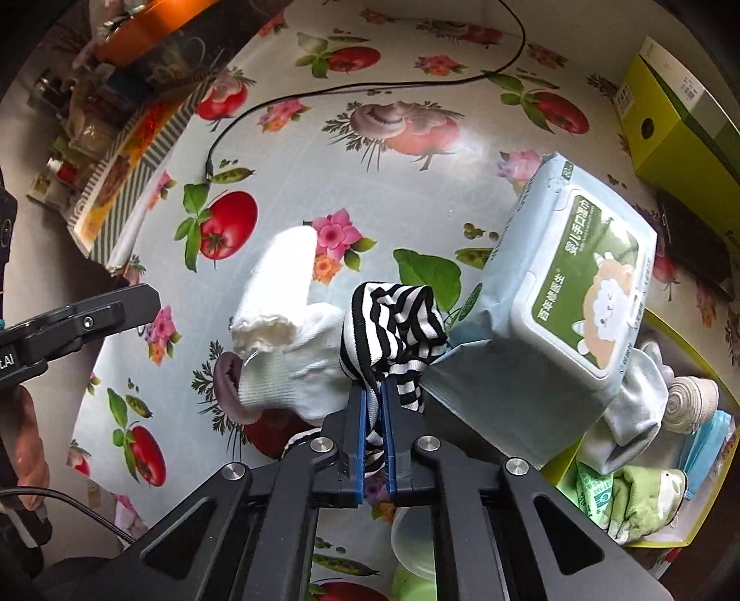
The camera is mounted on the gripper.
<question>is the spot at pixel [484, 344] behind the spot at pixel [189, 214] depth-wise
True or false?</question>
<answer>False.</answer>
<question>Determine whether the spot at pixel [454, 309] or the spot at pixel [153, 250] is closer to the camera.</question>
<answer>The spot at pixel [454, 309].</answer>
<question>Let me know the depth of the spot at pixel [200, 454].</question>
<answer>19.1 cm.</answer>
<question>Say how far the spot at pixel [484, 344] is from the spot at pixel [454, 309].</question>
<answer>6.0 cm.</answer>
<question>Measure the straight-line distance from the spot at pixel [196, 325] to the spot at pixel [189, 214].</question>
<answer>11.9 cm.</answer>
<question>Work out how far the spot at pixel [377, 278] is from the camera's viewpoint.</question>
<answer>18.8 cm.</answer>
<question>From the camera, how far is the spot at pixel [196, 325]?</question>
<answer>21.0 cm.</answer>
